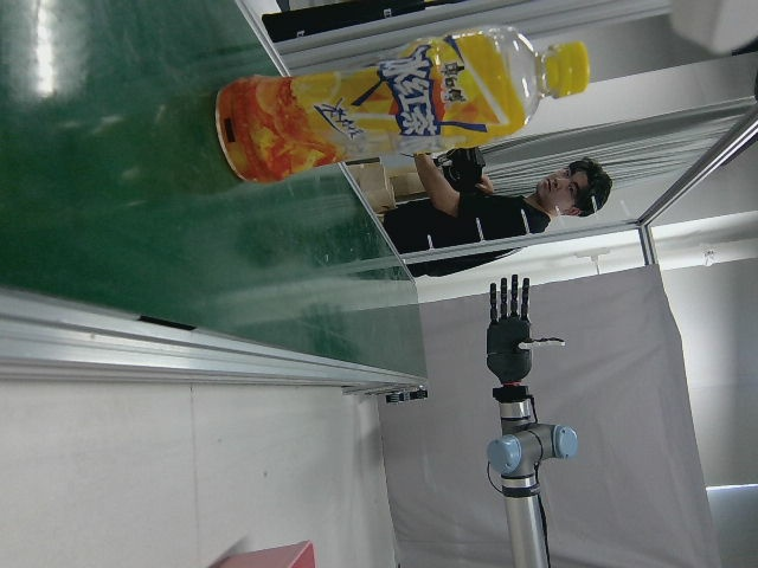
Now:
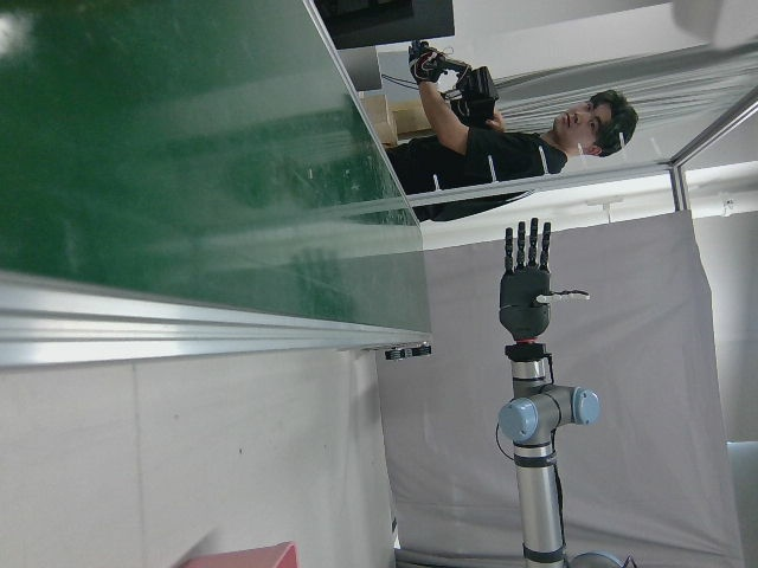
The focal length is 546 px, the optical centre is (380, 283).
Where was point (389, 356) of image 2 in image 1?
[389, 400]
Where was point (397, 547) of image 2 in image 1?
out of view
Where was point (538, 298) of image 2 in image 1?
[520, 345]
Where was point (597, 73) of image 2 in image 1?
[577, 139]
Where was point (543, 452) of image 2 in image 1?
[527, 483]
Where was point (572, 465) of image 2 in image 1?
[562, 502]
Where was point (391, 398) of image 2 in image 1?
[392, 440]
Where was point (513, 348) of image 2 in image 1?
[499, 390]
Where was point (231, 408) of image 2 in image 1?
[258, 438]
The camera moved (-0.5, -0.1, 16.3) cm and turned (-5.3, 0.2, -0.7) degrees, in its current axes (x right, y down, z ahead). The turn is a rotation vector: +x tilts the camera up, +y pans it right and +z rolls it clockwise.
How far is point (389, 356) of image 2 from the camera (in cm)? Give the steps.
Match in image 1: (389, 400)
Lens distortion: small
Without the rotation = (389, 400) rotated by (5.3, -0.2, 0.7) degrees = (386, 348)
Parallax in y = 348 - 356 = -8 px, too small to triangulate
Estimated depth ~ 128.3 cm
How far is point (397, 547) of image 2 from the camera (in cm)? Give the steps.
Match in image 1: out of view, so can't triangulate
Estimated depth ~ 162.2 cm
